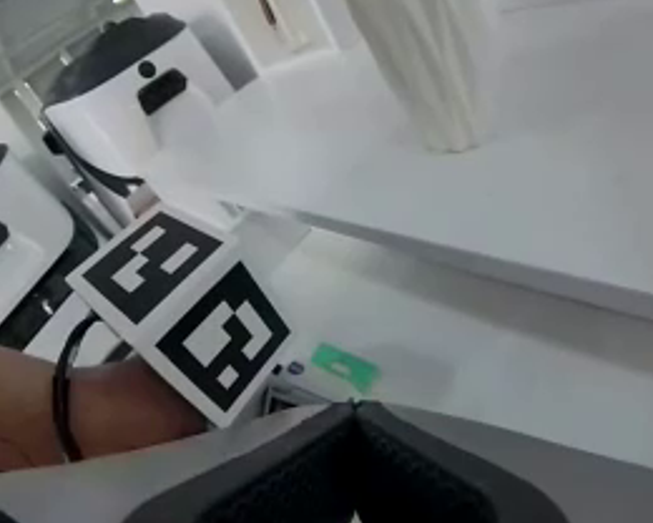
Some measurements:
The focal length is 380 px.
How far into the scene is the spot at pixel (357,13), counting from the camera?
180 millimetres or so.
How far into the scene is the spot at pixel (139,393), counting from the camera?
182 millimetres or so.
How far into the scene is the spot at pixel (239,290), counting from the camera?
182 millimetres or so.
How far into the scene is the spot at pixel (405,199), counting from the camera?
227 millimetres or so.
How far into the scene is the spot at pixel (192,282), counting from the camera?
167 millimetres or so.
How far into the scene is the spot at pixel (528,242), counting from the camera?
159 millimetres or so.
